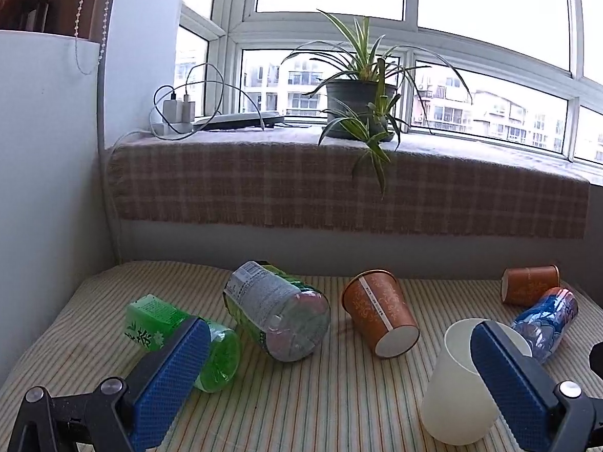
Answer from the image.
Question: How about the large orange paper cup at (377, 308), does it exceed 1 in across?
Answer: yes

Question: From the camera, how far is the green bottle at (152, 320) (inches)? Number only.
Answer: 10.0

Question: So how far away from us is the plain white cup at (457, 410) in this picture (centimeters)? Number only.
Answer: 19.5

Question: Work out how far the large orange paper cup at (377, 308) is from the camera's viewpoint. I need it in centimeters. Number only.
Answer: 31.7

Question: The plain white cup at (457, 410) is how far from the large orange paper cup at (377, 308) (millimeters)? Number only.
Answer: 141

